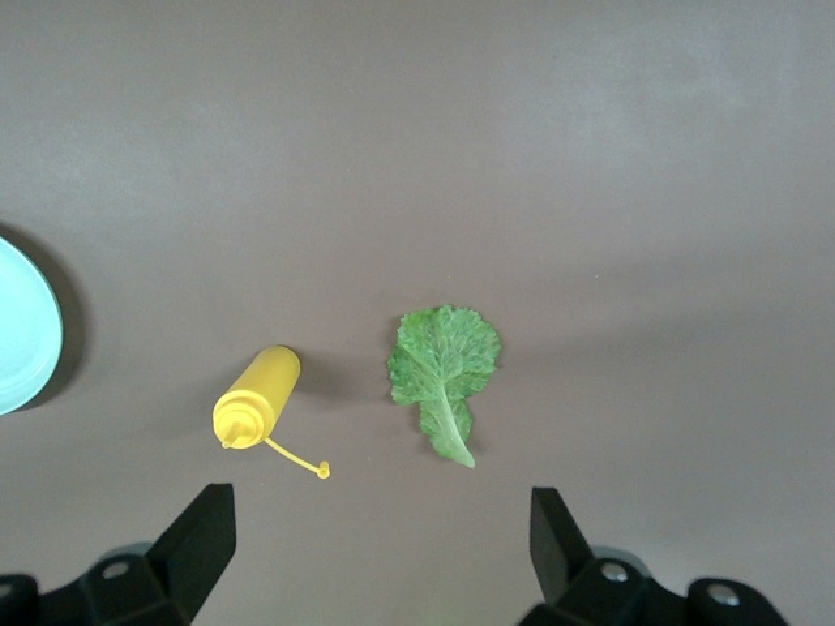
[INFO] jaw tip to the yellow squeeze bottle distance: 10 in.
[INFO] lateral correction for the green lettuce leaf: Right.
